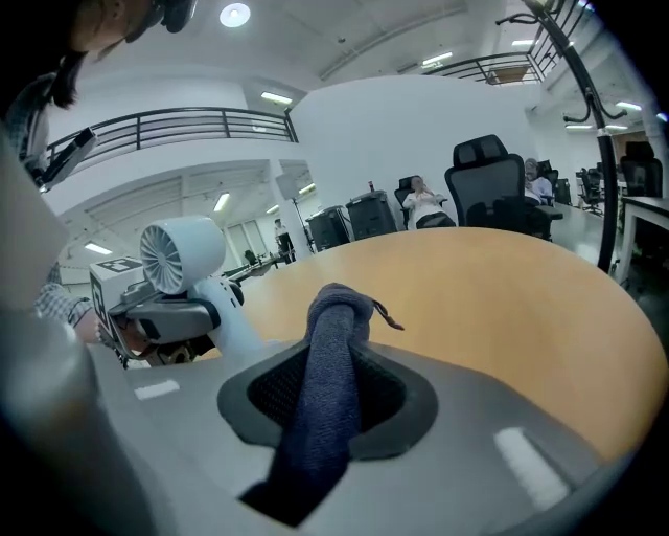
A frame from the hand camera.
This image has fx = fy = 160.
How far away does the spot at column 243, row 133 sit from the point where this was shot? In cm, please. 192 cm, roughly.
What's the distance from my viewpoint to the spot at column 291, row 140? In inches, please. It's 102 in away.
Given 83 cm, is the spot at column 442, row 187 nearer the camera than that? Nope
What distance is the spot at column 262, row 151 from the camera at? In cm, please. About 207 cm.
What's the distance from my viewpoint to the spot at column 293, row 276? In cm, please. Maybe 53 cm.
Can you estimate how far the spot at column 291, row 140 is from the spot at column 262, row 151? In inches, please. 34 in or so.
